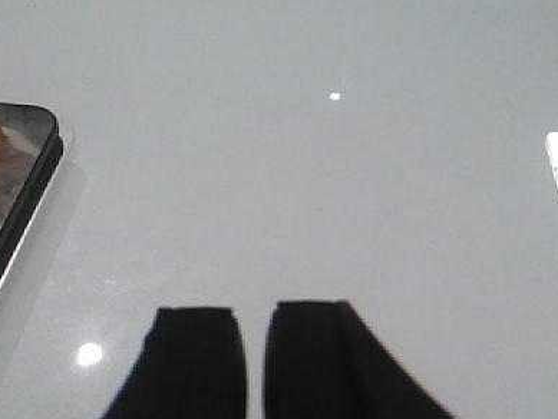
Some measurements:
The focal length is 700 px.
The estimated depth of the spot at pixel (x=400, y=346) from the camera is 388 millimetres.
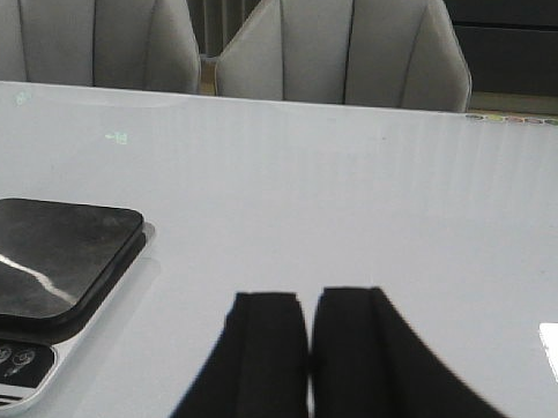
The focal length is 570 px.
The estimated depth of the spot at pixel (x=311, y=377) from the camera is 103 millimetres.
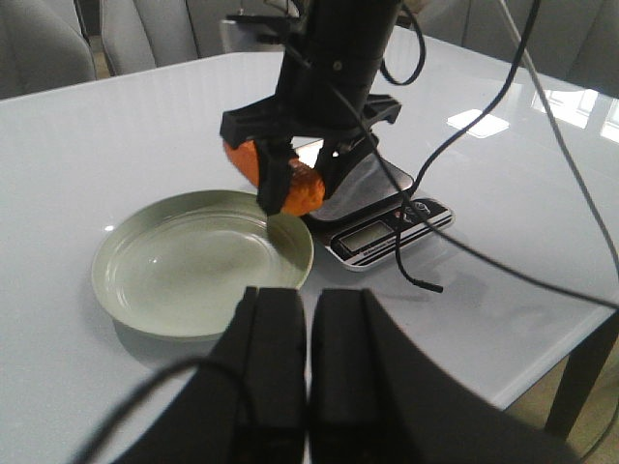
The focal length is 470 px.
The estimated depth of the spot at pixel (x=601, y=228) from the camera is 514 millimetres.
